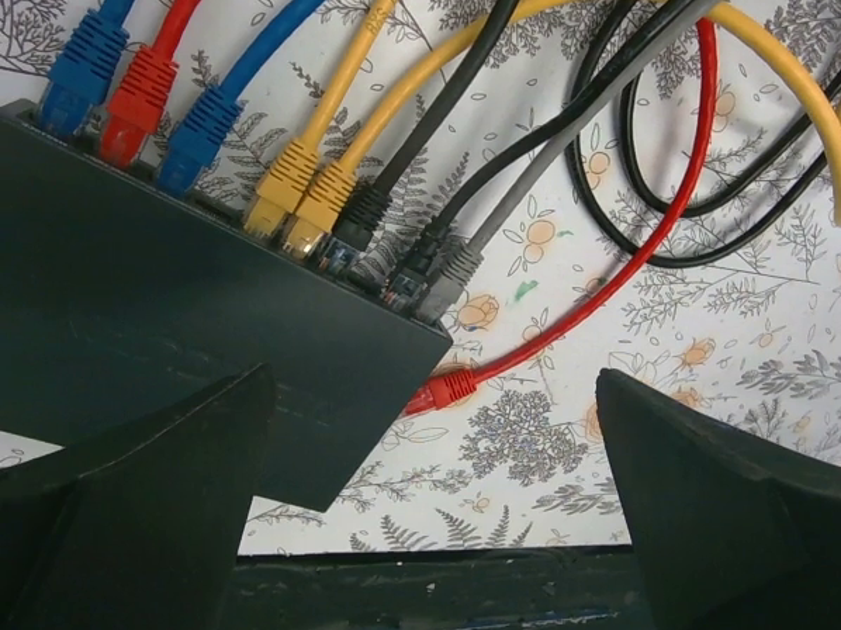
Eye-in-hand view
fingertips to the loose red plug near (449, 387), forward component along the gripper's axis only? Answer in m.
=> About 0.053 m
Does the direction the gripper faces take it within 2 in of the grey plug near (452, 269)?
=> Yes
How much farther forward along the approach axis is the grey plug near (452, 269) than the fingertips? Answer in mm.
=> About 66 mm
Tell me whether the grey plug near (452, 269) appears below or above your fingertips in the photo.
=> Above
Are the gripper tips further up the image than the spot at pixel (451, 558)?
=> Yes
